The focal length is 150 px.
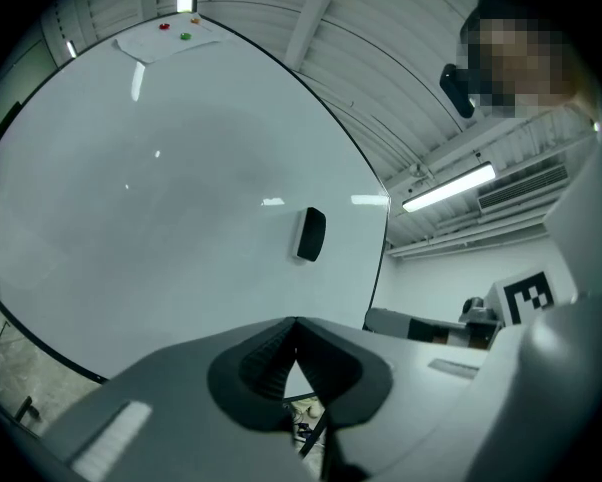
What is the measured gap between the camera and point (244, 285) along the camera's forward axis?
23.5cm

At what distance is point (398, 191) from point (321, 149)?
2.05 meters

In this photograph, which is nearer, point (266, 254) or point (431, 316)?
point (266, 254)

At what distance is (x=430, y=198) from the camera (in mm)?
1420

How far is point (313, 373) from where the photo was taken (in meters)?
0.07

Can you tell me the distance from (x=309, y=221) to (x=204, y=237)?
0.19 metres

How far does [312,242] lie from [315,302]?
0.14 metres

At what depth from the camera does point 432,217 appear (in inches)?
76.73

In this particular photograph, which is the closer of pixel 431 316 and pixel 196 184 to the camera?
pixel 196 184

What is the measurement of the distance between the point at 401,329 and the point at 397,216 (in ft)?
8.97

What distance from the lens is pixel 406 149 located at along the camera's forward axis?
45.18 inches

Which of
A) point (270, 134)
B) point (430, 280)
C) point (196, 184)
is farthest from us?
point (430, 280)

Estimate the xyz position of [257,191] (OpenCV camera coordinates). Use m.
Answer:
(-0.078, -0.090, 0.259)

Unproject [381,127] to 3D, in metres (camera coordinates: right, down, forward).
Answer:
(0.725, -1.027, 1.094)

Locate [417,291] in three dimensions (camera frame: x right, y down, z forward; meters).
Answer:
(2.112, 0.896, 2.264)

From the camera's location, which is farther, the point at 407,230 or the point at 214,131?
the point at 407,230

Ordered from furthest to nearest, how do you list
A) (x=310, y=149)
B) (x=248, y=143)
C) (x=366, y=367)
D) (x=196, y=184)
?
(x=310, y=149) > (x=248, y=143) > (x=196, y=184) > (x=366, y=367)

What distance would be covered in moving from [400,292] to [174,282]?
10.904 feet

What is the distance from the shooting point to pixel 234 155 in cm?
23.3

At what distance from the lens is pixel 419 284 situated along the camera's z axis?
7.508 ft

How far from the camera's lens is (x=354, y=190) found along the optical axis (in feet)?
1.53

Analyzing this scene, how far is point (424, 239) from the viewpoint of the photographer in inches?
95.80

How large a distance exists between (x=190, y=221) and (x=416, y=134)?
1.95 meters
